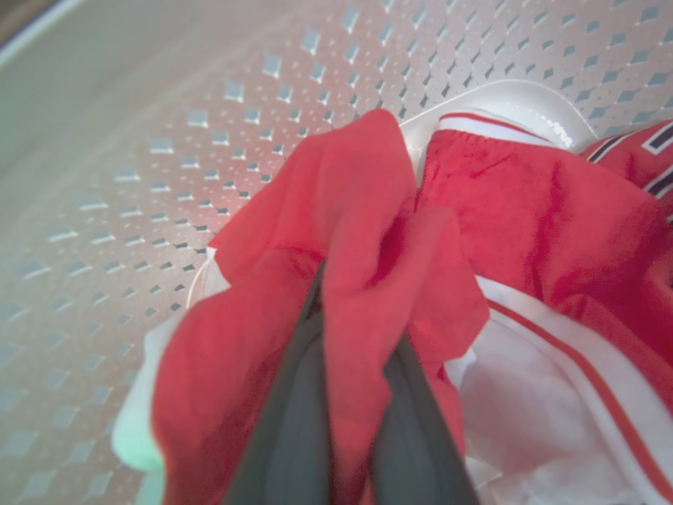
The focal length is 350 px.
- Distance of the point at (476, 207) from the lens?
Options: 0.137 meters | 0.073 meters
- 0.137 meters
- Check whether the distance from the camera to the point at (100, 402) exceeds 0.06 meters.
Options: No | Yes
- Yes
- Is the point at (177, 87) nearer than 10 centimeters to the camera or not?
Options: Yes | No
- Yes
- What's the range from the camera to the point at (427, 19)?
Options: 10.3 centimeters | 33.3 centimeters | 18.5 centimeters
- 10.3 centimeters
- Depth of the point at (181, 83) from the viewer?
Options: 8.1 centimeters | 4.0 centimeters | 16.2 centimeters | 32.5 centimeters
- 8.1 centimeters
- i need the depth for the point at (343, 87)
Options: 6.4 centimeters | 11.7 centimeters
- 11.7 centimeters
